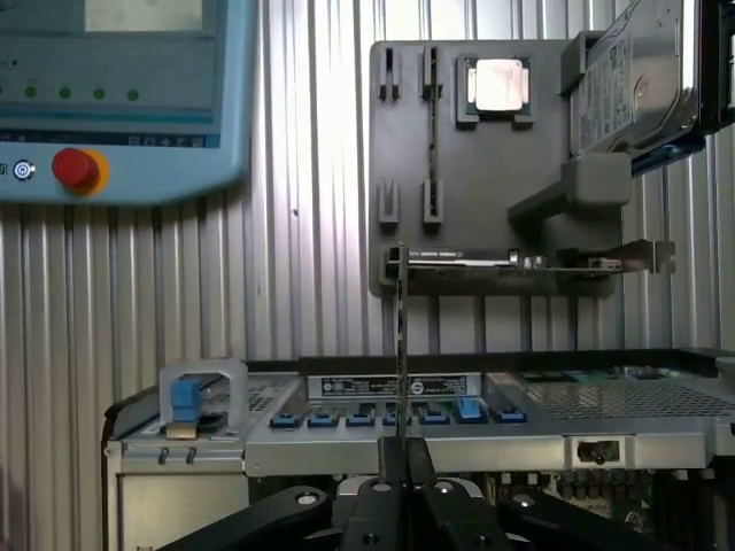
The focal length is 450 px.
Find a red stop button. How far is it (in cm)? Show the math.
Pixel: (75, 169)
Opposite edges: (61, 183), (89, 155)
Span in the image = √((89 − 61)² + (183 − 155)²) = 40 px
Actual span ≈ 2.9 cm
Depth = focal length × actual span ÷ span in the image = 450 × 2.9 ÷ 40 = 32.6 cm
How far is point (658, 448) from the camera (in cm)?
21.6
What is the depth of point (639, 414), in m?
0.247
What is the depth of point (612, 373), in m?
0.354
